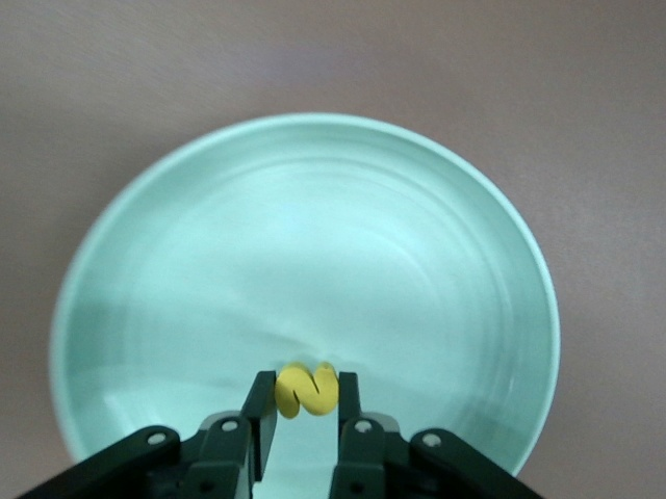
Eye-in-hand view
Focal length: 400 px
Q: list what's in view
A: plate, wavy yellow piece, black gripper fingers, brownish surface
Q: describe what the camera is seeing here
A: A black two-finger gripper holds a small wavy yellow piece over a pale mint-green plate on a brownish surface.
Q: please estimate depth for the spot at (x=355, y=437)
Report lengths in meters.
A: 0.113
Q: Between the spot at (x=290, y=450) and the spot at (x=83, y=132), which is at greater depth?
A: spot at (x=290, y=450)
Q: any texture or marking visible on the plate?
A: Yes, it has faint concentric rings on its surface.
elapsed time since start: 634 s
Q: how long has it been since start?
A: It has been 634 s since start.
